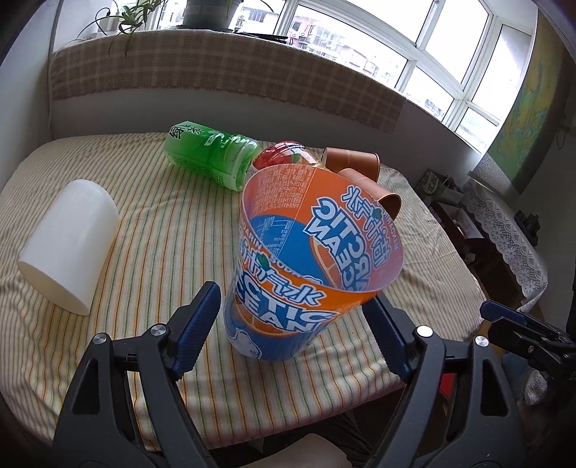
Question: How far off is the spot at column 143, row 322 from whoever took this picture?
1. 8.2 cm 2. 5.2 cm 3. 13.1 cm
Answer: 3. 13.1 cm

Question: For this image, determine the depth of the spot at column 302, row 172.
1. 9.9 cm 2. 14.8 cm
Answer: 1. 9.9 cm

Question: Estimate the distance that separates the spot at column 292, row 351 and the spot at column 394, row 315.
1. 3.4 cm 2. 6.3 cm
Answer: 2. 6.3 cm

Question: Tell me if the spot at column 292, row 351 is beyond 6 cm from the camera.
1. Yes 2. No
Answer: 1. Yes

